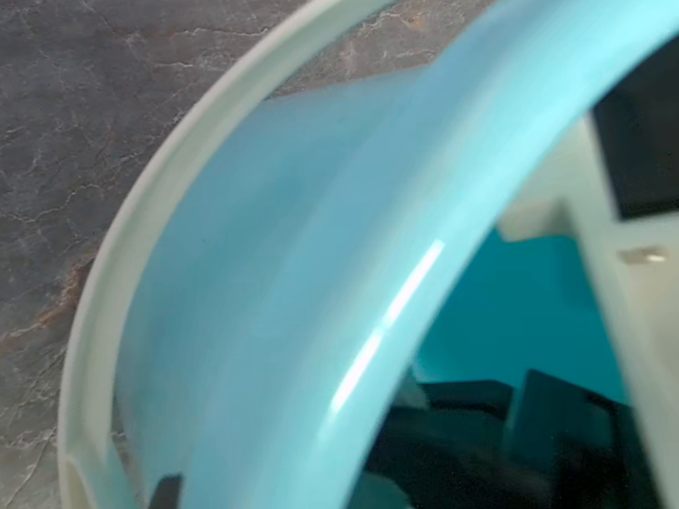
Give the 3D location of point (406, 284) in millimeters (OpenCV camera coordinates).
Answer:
(6, 3, 62)

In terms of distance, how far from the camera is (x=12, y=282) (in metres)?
0.248

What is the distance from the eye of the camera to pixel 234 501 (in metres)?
0.062

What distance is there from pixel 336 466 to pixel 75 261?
0.246 metres

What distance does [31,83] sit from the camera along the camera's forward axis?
10.55 inches

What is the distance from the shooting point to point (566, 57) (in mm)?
67

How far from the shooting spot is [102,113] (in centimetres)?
28.8

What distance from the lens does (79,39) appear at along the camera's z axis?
11.30 inches

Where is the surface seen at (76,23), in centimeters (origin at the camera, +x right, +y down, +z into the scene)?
(-15.0, -12.4, 28.8)

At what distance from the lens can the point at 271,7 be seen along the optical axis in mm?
368

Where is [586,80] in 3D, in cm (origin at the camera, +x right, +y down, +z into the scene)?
(2.6, -1.8, 6.7)

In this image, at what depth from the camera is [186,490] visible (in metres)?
0.072

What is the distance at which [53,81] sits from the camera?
0.904 ft
